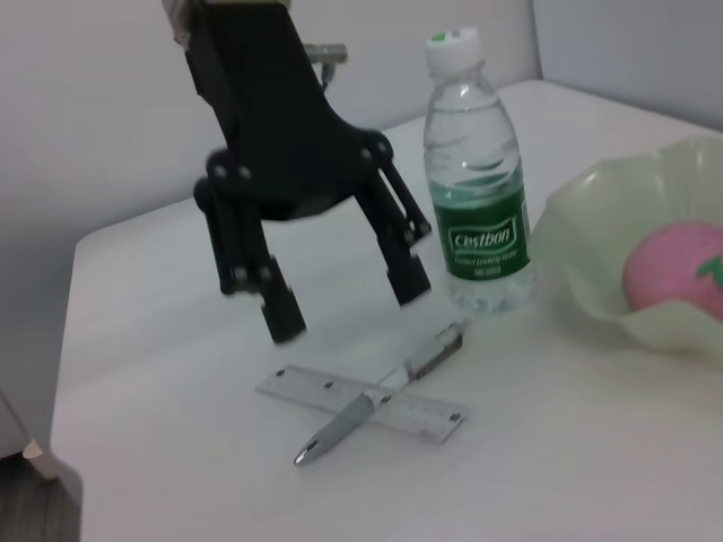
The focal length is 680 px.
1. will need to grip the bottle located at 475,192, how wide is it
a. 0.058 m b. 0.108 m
a.
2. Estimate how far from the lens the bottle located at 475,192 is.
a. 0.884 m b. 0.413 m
b.
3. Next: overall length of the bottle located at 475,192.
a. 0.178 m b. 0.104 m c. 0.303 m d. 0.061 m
a.
